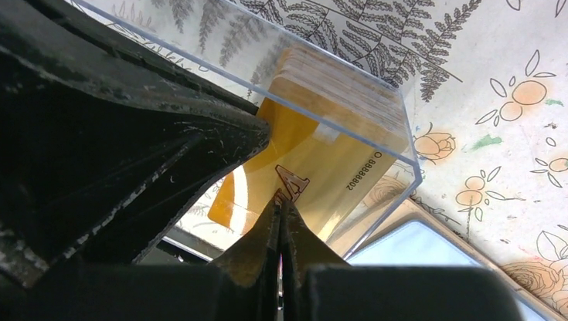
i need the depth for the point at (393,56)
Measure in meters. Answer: 0.147
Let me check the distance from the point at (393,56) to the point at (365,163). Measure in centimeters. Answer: 5.3
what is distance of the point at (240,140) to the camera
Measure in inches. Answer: 4.4
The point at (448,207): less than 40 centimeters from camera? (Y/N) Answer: Y
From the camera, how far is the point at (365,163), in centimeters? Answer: 12.7
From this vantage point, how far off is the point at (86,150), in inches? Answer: 2.8
